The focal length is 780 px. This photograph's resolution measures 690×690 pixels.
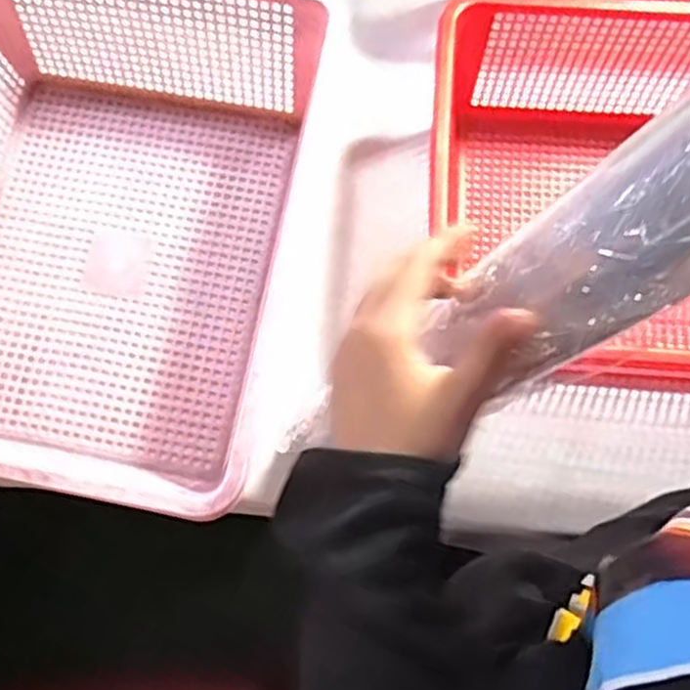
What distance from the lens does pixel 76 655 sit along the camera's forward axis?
126.1 centimetres

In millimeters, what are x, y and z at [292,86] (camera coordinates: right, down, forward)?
(-43, -209, 639)

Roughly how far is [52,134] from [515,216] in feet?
1.306

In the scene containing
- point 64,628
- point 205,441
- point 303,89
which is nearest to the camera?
point 205,441

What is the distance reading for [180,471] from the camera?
577 millimetres

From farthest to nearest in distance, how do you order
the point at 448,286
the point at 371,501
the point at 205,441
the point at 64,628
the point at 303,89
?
the point at 64,628, the point at 303,89, the point at 205,441, the point at 448,286, the point at 371,501

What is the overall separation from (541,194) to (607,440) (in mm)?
210

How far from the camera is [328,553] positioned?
31.2 centimetres

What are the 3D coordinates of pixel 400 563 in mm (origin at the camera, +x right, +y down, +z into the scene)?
(22, 89, 315)

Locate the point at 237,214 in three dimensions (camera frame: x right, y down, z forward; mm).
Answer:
(-90, -107, 640)

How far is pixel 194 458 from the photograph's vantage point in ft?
1.901

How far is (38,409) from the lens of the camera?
0.586 meters

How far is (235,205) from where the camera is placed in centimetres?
64.2

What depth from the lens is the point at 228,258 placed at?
2.061ft

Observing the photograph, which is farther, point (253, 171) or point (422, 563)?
point (253, 171)

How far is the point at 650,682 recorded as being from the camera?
8.59 inches

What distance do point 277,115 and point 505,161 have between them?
19.6 centimetres

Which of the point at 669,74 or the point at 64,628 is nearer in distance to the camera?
the point at 669,74

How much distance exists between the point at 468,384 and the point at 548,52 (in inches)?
16.14

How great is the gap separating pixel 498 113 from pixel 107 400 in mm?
403

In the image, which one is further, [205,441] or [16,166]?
[16,166]

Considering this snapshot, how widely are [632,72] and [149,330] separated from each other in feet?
1.408

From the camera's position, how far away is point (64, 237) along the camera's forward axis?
630 millimetres
